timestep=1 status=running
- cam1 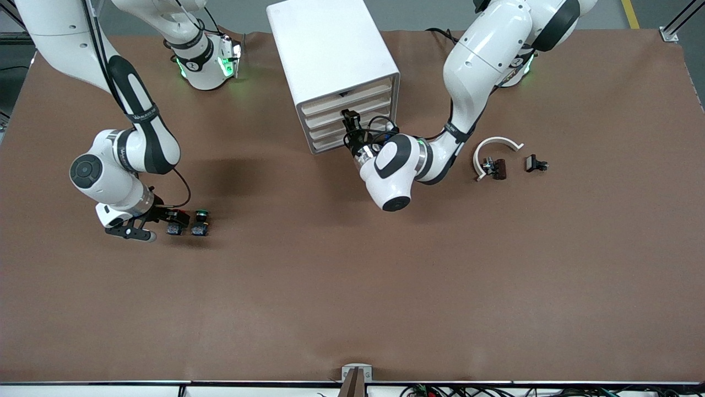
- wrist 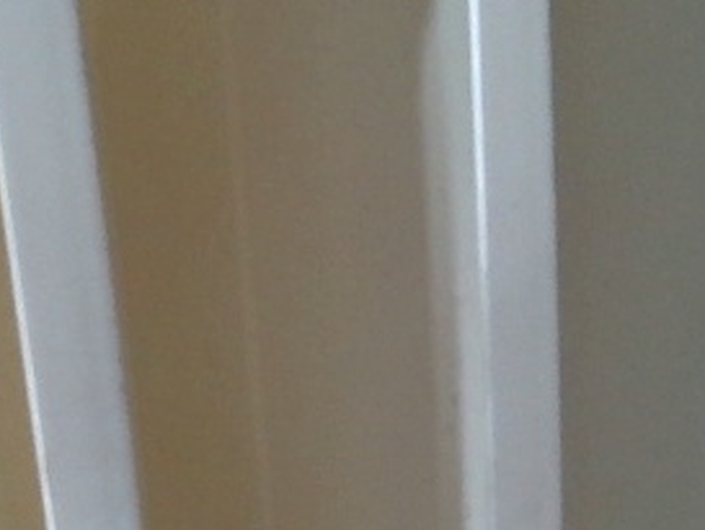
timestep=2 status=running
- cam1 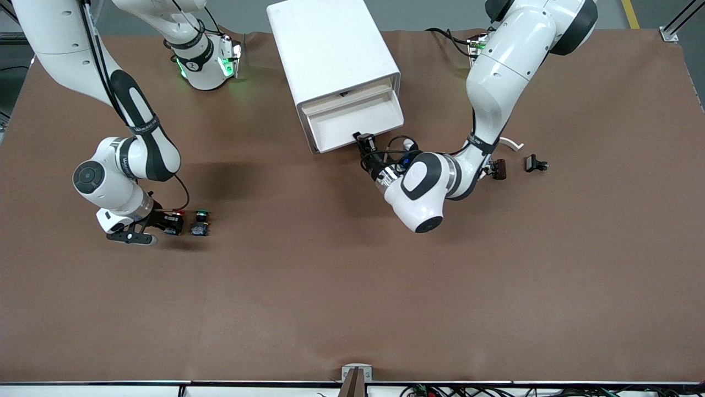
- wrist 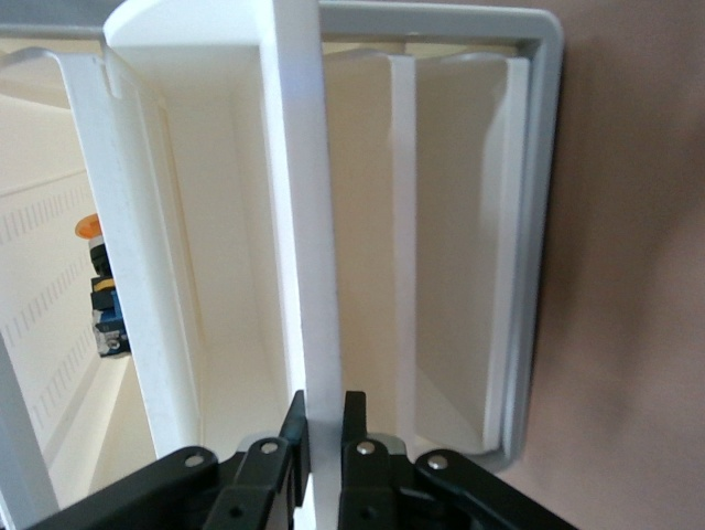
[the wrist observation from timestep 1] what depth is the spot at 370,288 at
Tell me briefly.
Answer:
Around 20.1cm.
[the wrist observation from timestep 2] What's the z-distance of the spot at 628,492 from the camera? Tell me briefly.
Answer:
I'd estimate 21.5cm.
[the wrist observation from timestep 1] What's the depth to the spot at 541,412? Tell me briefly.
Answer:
Roughly 15.5cm.
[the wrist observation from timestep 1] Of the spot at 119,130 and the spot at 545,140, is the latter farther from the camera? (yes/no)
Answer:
no
